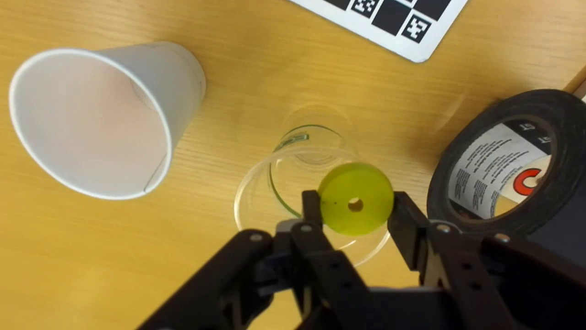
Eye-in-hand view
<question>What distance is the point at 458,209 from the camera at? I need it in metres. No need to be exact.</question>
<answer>0.25 m.</answer>
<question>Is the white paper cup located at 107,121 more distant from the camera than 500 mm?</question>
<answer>No.</answer>
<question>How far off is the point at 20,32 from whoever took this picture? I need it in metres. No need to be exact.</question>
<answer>0.27 m.</answer>
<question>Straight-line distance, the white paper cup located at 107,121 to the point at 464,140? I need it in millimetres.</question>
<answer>271 mm.</answer>
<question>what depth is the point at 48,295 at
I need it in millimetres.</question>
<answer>437 mm.</answer>
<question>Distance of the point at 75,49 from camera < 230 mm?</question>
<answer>Yes.</answer>
